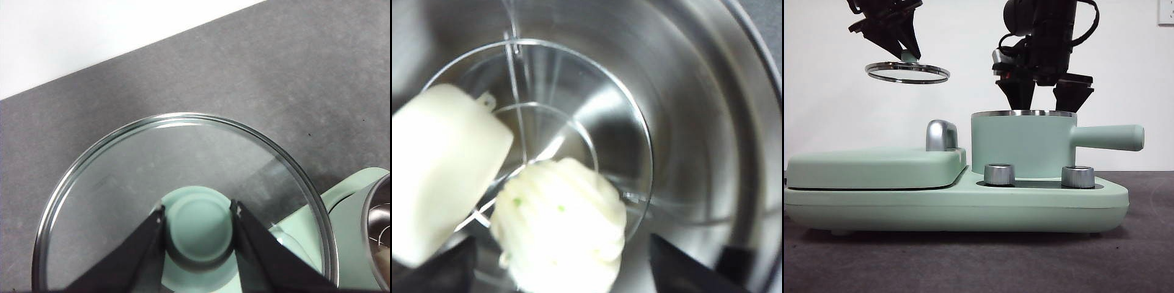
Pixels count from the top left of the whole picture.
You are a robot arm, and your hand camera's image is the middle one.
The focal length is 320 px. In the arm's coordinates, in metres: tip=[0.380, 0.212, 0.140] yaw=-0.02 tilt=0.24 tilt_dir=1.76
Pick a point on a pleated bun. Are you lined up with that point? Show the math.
Pleated bun: at (561, 230)
Where the gripper would land: (565, 246)
Offset right in the image ≈ -0.001 m
Offset up in the image ≈ 0.009 m
Image right, in the arm's axes = (cos(yaw), sin(yaw)) = (cos(-0.02), sin(-0.02)) = (1.000, -0.020)
Image up, in the arm's axes = (-sin(yaw), cos(yaw)) = (0.020, 1.000)
Move = offset right · image right + offset up · image up = -0.001 · (1.000, -0.020) + 0.009 · (0.020, 1.000) = (-0.001, 0.009) m
New position = tip + move = (0.380, 0.212) + (-0.001, 0.009) = (0.379, 0.221) m
Length of the move = √((-0.001)² + 0.009²) = 0.009 m
Lined up (within 0.02 m)? 0.009 < 0.02, so yes
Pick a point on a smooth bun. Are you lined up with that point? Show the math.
Smooth bun: at (419, 177)
Where the gripper would land: (565, 246)
Offset right in the image ≈ -0.046 m
Offset up in the image ≈ 0.029 m
Image right, in the arm's axes = (cos(yaw), sin(yaw)) = (cos(-0.02), sin(-0.02)) = (1.000, -0.020)
Image up, in the arm's axes = (-sin(yaw), cos(yaw)) = (0.020, 1.000)
Move = offset right · image right + offset up · image up = -0.046 · (1.000, -0.020) + 0.029 · (0.020, 1.000) = (-0.045, 0.030) m
New position = tip + move = (0.380, 0.212) + (-0.045, 0.030) = (0.335, 0.242) m
Length of the move = √((-0.045)² + 0.030²) = 0.054 m
Lined up (within 0.02 m)? 0.054 ≥ 0.02, so no
